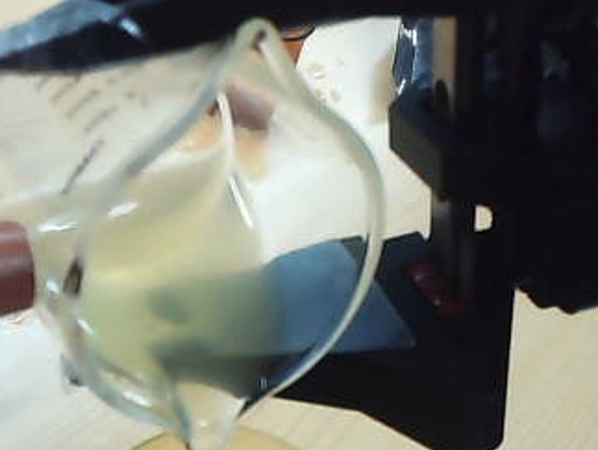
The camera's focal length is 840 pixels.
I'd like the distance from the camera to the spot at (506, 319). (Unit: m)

0.179 m.

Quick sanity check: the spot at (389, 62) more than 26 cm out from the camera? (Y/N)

Y.

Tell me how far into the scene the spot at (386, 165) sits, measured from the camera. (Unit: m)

0.553 m.

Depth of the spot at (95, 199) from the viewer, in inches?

4.9 in.

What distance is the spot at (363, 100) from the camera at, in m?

0.591 m.

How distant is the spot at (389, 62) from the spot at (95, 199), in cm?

52.6 cm.

